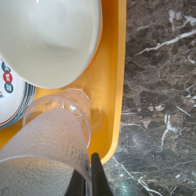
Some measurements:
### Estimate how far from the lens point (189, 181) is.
about 243 millimeters

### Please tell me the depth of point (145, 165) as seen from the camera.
about 240 millimeters

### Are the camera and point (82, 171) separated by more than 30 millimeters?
yes

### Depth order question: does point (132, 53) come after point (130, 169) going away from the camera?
no

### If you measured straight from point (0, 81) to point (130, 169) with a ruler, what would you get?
about 303 millimeters

